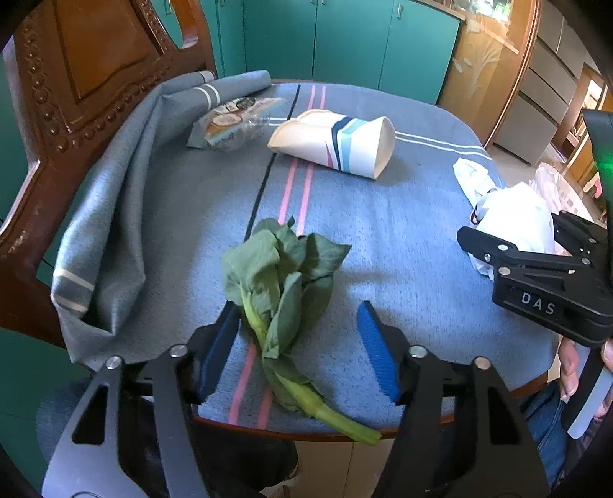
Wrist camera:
**Question:** Of pixel 262,377 and pixel 448,148, is the latter farther from the camera?
(A) No (B) Yes
**Answer:** (B)

**Question:** I'd like the distance from the camera to pixel 117,123.
(A) 8.9 cm (B) 6.3 cm (C) 4.4 cm (D) 12.8 cm
**Answer:** (D)

**Question:** i need the depth for pixel 126,278
(A) 10.3 cm (B) 20.0 cm
**Answer:** (A)

**Question:** Which one is farther, camera-wise: pixel 477,290 or pixel 379,328?
(A) pixel 379,328 (B) pixel 477,290
**Answer:** (B)

**Question:** Give the depth of pixel 154,84 relative to the camera.
(A) 26.7 cm (B) 15.8 cm (C) 9.3 cm
**Answer:** (B)

